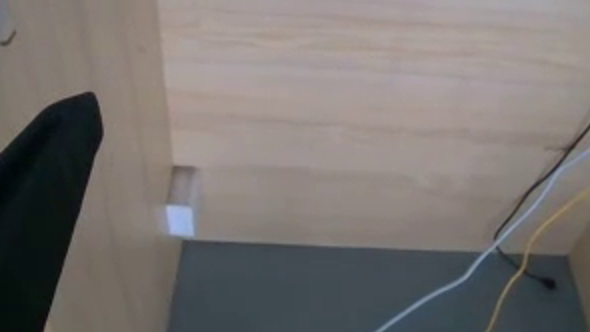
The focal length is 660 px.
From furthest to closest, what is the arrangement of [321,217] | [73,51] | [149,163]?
[321,217]
[149,163]
[73,51]

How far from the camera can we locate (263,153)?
1.04 meters

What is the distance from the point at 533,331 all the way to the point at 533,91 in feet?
1.41

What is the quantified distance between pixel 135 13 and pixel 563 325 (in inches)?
34.18

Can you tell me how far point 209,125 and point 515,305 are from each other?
0.61m

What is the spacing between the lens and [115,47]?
2.150ft

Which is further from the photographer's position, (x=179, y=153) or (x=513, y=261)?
(x=513, y=261)

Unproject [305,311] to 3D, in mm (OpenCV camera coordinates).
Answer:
(19, 241, 1139)

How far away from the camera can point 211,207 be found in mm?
1140

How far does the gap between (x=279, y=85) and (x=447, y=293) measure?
49.0 centimetres

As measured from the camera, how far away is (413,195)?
1119 mm

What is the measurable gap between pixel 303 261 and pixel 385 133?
1.004 feet

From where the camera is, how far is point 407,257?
1.21 metres

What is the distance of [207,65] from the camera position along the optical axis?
91.5cm

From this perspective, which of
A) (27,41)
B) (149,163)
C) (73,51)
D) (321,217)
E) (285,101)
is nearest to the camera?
(27,41)

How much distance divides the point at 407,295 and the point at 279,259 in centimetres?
22.7

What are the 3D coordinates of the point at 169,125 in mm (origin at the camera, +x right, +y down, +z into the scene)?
(-181, -58, 996)

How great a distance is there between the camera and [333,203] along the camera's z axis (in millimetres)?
1132

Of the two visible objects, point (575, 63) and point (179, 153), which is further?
point (179, 153)

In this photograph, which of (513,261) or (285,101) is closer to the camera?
(285,101)

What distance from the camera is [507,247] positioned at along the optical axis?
47.74 inches

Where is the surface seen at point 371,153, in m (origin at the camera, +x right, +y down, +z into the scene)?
(0.119, -0.018, 1.046)

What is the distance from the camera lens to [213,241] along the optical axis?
1.21 meters
